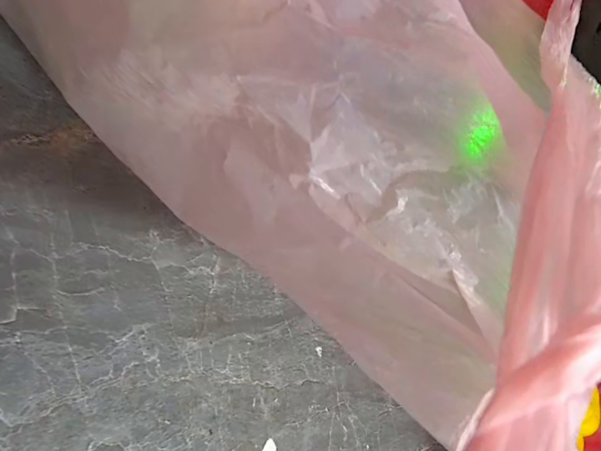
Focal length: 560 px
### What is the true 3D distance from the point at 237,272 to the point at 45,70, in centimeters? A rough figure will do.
12 centimeters

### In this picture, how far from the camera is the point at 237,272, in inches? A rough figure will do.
12 inches

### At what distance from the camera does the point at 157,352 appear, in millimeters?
280 millimeters

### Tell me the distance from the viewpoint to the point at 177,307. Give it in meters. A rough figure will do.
0.29 meters

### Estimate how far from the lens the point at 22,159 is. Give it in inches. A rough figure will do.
10 inches

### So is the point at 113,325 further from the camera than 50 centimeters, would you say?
nope

